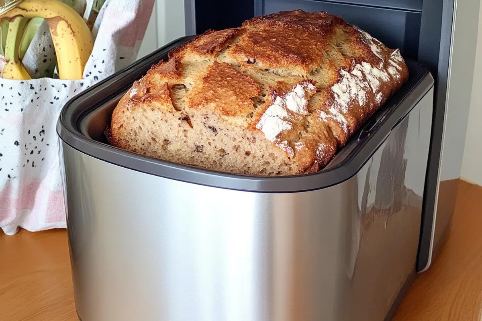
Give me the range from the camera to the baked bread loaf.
approx. 51.8 centimetres
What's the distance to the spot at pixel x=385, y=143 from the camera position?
approx. 50.5 centimetres
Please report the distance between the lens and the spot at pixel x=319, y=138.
approx. 50.5 centimetres
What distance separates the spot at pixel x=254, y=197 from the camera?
approx. 44.8 centimetres
